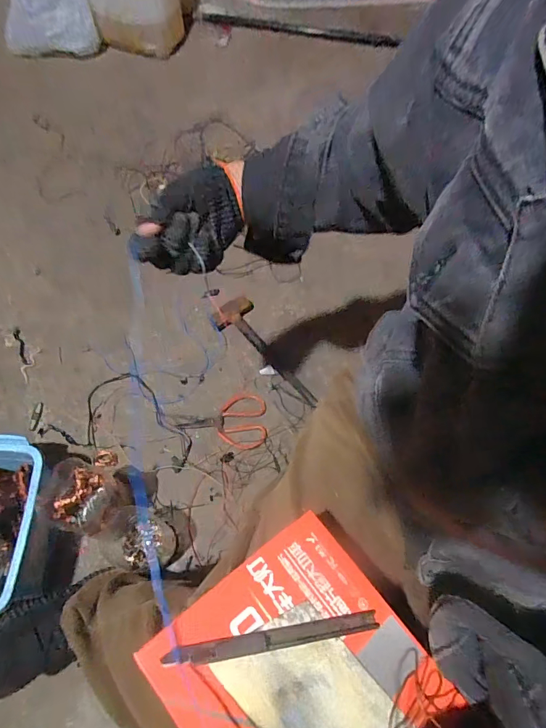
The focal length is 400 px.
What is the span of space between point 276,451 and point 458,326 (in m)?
0.634

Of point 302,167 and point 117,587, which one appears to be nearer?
point 302,167

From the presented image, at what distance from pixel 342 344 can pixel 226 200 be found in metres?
0.538

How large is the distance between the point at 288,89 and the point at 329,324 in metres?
1.333

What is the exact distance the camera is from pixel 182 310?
934 millimetres

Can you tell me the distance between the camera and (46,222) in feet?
3.568

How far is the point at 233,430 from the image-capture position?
822 millimetres

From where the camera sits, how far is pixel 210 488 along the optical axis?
759 millimetres

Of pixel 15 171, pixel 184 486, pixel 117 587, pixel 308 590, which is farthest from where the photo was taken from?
pixel 15 171

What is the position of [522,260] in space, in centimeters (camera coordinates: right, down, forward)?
(9.8, -3.8, 17.2)

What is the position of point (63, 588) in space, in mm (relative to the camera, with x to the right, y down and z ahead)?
(-335, 359, 567)

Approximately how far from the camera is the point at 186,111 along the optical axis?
164.3 cm

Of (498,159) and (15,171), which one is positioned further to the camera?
(15,171)

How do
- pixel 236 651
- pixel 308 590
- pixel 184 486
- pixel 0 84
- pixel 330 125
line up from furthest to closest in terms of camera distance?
1. pixel 0 84
2. pixel 184 486
3. pixel 330 125
4. pixel 308 590
5. pixel 236 651

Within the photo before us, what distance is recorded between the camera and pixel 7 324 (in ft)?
2.959

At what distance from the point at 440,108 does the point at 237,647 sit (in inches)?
12.88

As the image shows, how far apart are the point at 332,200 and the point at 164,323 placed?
59.2 centimetres

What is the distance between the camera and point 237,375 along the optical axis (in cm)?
89.0

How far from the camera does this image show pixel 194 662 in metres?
0.204

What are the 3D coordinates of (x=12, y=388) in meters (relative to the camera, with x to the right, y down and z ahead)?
(-0.553, 0.062, 0.830)

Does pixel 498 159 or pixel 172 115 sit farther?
pixel 172 115

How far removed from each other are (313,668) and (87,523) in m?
0.499

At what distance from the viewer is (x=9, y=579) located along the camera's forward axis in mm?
516
